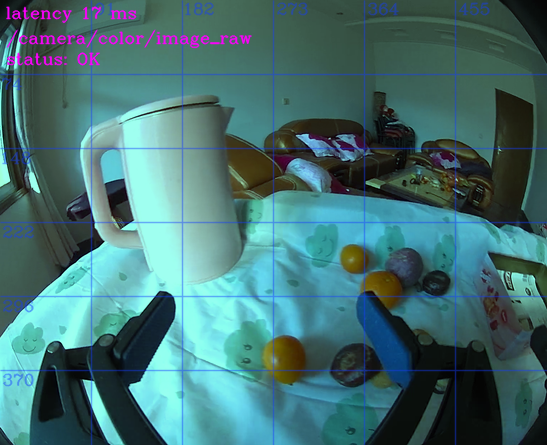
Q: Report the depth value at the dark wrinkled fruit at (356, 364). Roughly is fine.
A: 5 inches
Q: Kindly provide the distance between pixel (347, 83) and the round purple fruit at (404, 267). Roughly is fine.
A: 155 inches
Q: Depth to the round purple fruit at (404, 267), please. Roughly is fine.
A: 8 inches
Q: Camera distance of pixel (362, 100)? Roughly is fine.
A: 136 inches
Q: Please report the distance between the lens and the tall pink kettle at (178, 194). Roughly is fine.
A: 8 inches
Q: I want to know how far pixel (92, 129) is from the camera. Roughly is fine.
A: 6 inches
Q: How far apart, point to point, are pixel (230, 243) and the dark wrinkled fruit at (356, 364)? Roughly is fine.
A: 8 inches
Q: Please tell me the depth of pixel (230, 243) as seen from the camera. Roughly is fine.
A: 11 inches
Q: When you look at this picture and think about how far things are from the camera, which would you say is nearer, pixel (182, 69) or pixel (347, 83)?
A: pixel (182, 69)
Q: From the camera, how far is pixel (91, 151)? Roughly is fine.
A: 6 inches
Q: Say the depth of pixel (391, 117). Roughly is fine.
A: 131 inches
